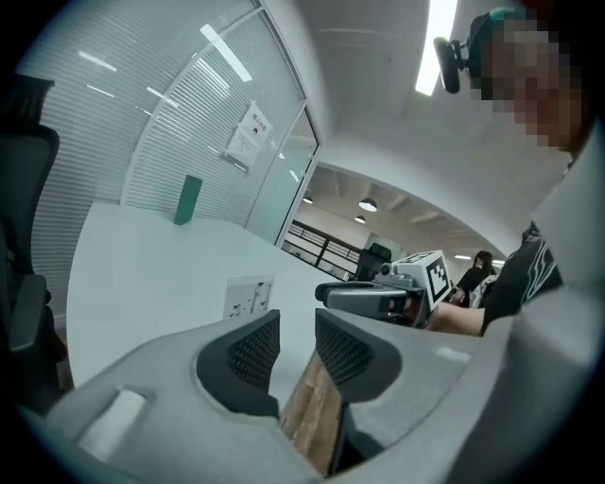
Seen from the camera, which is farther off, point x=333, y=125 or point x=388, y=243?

Point x=388, y=243.

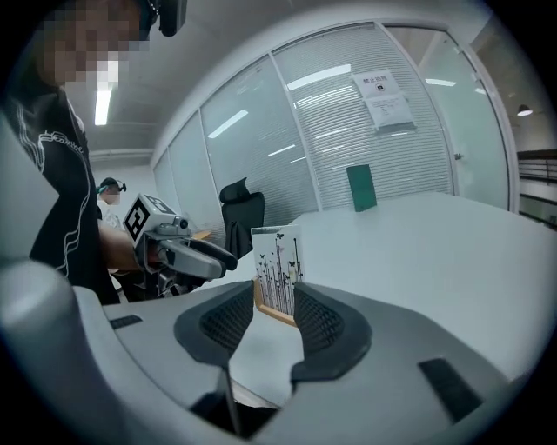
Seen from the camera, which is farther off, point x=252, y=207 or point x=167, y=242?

Point x=252, y=207.

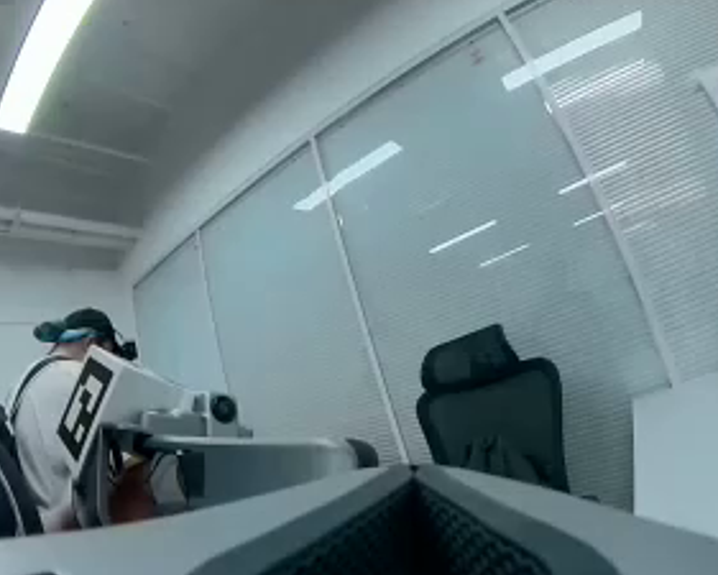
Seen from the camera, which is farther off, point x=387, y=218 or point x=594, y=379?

Point x=387, y=218.

